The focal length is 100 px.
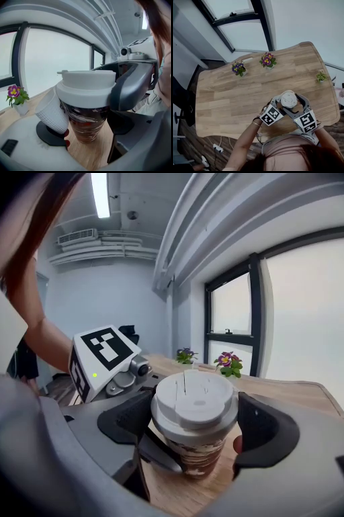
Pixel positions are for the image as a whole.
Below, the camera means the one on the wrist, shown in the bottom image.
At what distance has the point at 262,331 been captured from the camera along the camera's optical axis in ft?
2.208

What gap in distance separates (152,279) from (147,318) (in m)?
0.980

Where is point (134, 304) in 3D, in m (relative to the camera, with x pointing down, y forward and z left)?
(-0.933, 2.273, 0.889)

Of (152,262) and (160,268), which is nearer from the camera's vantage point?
(160,268)

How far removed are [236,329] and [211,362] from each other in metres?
0.750

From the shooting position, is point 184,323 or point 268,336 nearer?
point 268,336

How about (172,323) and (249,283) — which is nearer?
(249,283)

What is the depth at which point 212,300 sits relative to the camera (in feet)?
4.710

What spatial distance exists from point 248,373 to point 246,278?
1052 mm

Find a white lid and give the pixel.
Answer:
(193, 402)

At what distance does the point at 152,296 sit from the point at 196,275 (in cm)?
135.6

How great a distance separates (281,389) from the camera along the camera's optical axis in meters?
0.256

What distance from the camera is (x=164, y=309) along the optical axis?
2.451 metres

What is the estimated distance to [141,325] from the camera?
2.379 meters

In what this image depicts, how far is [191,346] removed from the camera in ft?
5.114

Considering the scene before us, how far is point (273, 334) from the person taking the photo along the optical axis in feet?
2.025

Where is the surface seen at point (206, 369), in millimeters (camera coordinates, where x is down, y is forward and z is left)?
(157, 604, -215)

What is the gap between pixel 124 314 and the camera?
7.390 feet
